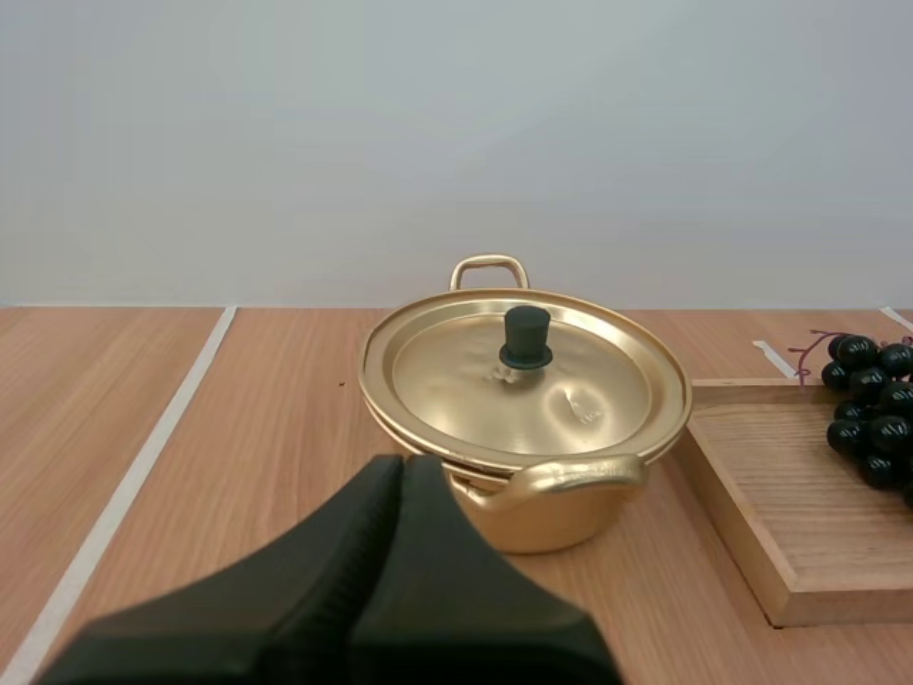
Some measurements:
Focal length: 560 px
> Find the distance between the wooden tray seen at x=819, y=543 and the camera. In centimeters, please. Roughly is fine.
27 centimeters
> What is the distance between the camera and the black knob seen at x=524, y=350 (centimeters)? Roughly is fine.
28 centimeters
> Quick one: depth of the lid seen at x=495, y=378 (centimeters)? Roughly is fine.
27 centimeters
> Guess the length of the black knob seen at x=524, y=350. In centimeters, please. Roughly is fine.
3 centimeters
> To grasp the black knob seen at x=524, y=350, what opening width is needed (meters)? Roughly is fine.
0.02 meters
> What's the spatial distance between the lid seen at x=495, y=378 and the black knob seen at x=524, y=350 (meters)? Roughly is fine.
0.02 meters
